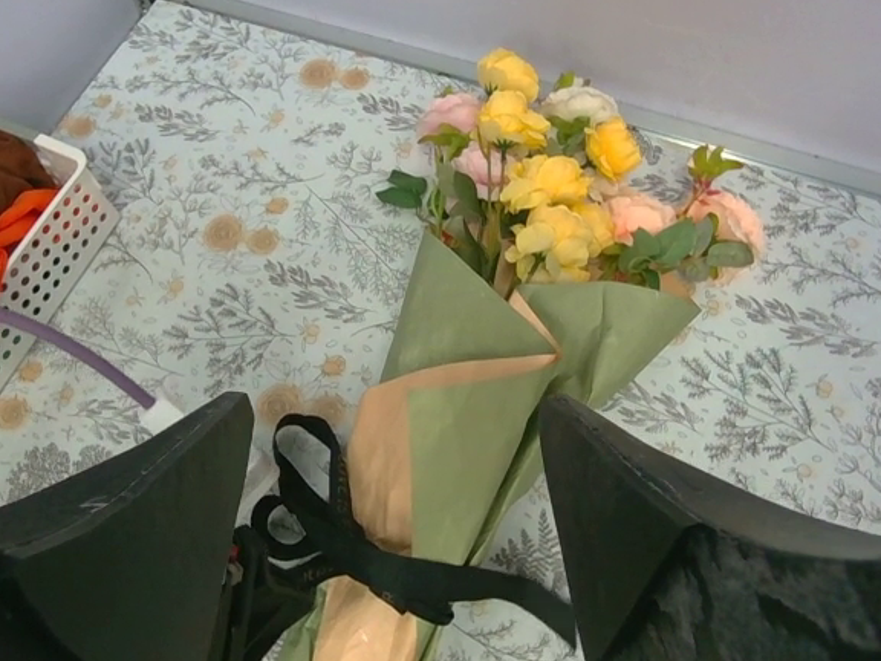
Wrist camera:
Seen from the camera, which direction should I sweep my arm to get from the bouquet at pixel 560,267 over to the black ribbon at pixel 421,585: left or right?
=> left
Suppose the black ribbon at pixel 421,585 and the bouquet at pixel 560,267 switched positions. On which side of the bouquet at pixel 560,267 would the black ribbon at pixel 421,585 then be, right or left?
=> right
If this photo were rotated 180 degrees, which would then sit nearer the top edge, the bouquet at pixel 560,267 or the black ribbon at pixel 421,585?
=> the black ribbon
